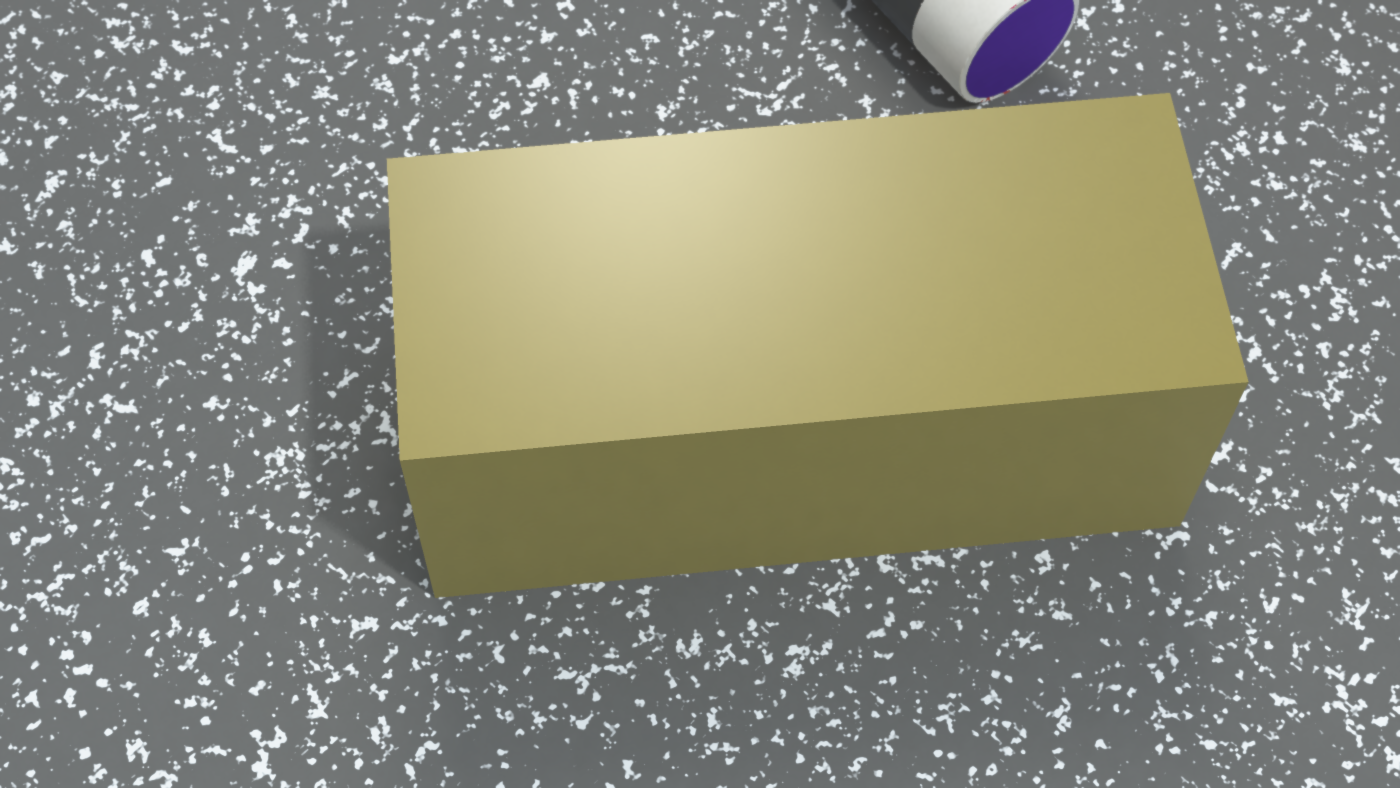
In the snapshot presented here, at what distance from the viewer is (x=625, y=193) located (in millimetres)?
303

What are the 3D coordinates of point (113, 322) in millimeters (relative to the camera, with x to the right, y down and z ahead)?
(-97, -12, 345)

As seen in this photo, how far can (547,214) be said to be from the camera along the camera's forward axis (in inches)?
11.87

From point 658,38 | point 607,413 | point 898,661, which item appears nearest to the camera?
point 607,413

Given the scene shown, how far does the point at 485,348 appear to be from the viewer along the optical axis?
0.953ft

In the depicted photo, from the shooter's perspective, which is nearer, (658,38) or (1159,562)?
(1159,562)

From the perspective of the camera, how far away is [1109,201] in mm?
303

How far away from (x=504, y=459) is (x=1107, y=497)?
9.4cm

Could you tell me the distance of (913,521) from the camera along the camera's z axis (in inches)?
12.45

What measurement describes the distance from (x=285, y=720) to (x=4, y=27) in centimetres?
14.5

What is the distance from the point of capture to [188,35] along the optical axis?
0.38 meters

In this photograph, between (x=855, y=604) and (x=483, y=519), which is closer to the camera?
(x=483, y=519)

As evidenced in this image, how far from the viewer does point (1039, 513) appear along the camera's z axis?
319 mm

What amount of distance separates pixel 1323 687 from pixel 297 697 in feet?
0.51

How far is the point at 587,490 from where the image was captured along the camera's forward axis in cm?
29.6

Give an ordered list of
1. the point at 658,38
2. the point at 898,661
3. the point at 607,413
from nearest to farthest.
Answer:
the point at 607,413, the point at 898,661, the point at 658,38

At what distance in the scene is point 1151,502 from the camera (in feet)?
1.05

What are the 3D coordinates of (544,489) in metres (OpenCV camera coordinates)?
(-0.022, 0.013, 0.294)

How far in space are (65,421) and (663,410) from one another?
0.358 ft

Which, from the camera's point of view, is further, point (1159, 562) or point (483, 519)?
point (1159, 562)

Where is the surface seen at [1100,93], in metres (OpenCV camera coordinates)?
(0.071, -0.053, 0.370)

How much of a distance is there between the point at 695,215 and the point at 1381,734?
0.13 meters

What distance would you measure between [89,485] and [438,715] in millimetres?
69
